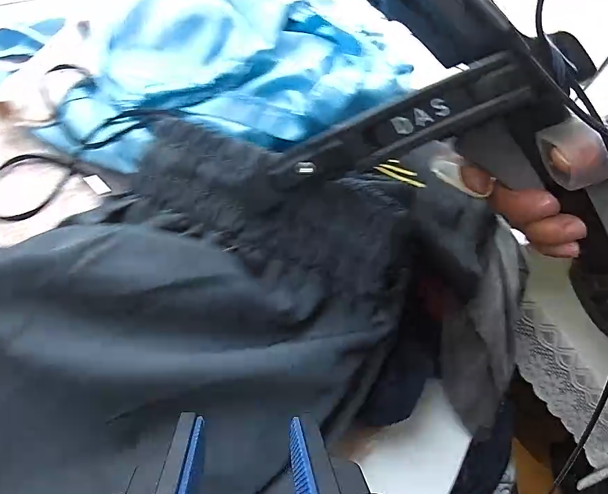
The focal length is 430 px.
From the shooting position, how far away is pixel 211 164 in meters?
0.200

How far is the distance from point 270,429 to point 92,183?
0.212 metres

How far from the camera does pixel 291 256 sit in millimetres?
201

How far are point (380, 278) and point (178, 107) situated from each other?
0.542 feet

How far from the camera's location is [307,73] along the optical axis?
0.863 feet

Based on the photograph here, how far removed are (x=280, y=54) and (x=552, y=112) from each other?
0.604 feet

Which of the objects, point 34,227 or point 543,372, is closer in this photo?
point 34,227

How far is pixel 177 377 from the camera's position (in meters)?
0.164

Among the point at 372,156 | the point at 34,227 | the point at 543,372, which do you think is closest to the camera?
the point at 372,156

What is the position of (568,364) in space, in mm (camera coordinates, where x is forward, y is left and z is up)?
(789, -594, -229)

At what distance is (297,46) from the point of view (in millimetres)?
285

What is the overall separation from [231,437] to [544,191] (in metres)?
0.186

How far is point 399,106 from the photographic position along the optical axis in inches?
6.21

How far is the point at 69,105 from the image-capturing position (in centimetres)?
27.0

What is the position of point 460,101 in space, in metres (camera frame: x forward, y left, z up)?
(0.153, -0.062, 0.058)

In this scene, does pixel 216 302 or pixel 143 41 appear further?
pixel 143 41

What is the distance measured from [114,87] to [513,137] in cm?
25.1

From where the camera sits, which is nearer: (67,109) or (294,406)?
(294,406)

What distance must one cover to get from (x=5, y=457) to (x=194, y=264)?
4.68 inches

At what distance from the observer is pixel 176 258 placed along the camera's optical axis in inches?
6.87

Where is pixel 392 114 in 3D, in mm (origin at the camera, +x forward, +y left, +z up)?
(159, -35, 52)

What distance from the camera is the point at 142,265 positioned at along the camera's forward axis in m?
0.167

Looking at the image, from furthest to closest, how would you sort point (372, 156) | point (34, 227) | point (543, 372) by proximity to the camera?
point (543, 372), point (34, 227), point (372, 156)
